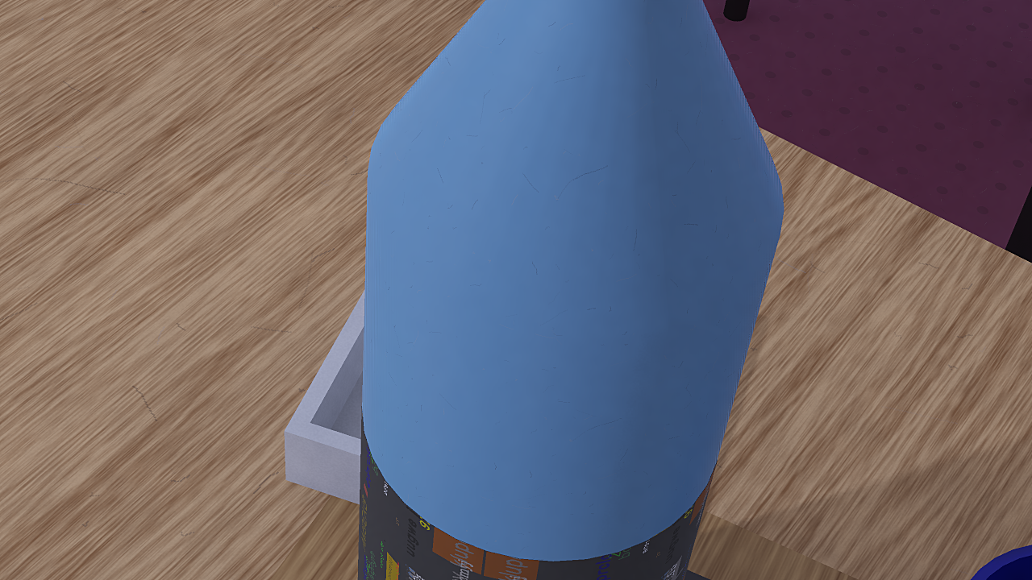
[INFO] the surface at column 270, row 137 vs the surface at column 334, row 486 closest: The surface at column 334, row 486
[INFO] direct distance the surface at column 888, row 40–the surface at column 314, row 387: 155.7 centimeters
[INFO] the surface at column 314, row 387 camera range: 57.0 centimeters
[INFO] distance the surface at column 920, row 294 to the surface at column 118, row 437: 31.6 centimeters
